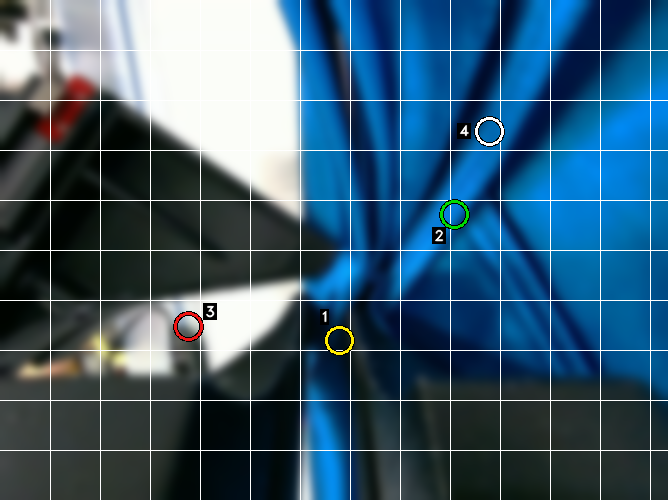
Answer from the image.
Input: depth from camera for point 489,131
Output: About 98 millimeters from the camera.
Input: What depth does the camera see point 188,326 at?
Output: The depth is 360 millimeters.
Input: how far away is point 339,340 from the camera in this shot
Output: The camera is 143 millimeters from point 339,340.
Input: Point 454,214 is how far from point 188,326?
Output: I get 306 millimeters.
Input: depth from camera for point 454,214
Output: Roughly 110 millimeters from the viewpoint.
